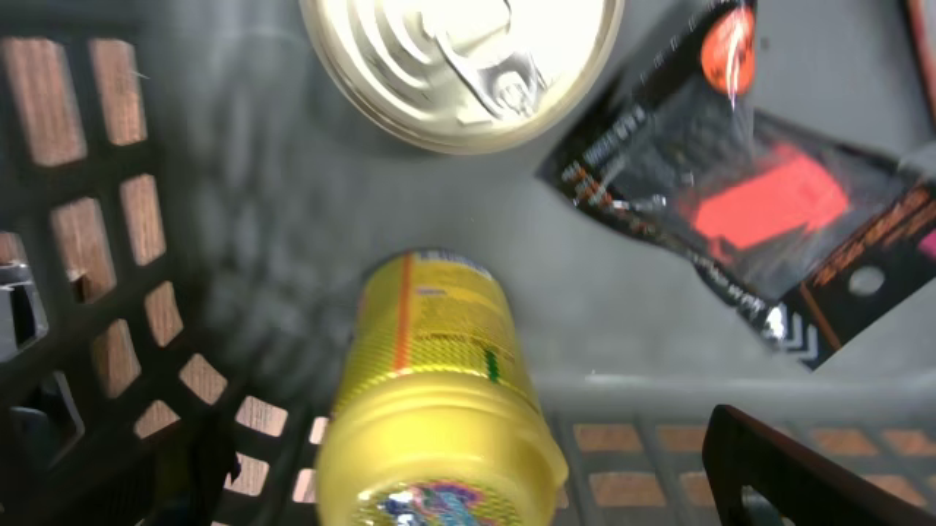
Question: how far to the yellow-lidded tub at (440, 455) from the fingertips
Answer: 6 millimeters

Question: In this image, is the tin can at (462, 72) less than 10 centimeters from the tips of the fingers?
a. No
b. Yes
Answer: b.

